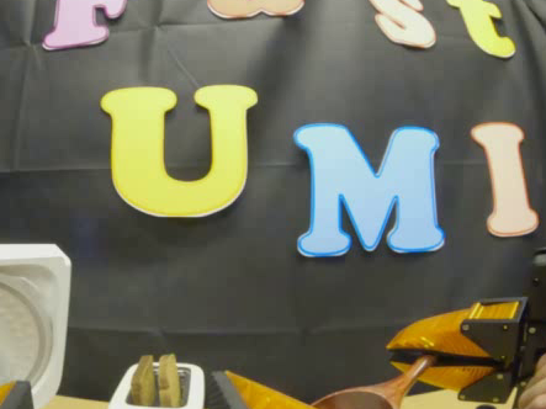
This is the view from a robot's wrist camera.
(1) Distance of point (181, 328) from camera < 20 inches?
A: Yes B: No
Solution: B
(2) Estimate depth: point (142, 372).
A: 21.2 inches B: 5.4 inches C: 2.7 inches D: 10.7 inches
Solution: A
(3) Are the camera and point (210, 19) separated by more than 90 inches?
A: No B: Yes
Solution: A
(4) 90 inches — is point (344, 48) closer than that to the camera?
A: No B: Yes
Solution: B
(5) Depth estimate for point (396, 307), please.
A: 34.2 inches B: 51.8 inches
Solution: A
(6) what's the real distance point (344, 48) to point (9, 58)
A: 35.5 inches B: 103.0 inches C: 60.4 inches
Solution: A
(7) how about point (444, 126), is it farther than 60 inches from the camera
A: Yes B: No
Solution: B
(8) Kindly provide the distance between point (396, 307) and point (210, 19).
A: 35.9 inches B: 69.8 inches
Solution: A
